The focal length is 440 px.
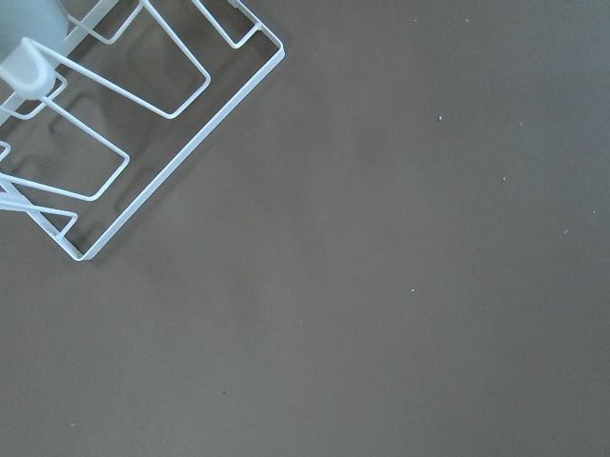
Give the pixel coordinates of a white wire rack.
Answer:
(144,94)

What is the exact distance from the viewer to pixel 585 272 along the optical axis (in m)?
0.330

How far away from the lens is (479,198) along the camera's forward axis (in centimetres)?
33.5

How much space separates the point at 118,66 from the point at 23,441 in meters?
0.307

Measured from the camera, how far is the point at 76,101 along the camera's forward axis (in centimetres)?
35.1

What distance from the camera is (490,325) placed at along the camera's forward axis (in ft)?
1.091

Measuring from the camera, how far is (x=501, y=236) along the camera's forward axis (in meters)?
0.333

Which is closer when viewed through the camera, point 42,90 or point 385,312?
point 42,90

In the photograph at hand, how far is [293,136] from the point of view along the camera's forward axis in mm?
343

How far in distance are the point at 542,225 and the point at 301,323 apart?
0.196 meters

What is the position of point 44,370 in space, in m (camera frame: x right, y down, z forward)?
(-0.206, 0.110, 0.349)

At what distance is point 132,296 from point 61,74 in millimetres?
186

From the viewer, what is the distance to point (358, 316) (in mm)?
337

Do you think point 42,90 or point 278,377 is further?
point 278,377

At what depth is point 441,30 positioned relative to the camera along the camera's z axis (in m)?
0.338

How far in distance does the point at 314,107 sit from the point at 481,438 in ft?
0.922

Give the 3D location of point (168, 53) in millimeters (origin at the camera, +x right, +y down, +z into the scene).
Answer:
(-107, -139, 347)

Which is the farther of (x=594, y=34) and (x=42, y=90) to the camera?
(x=594, y=34)
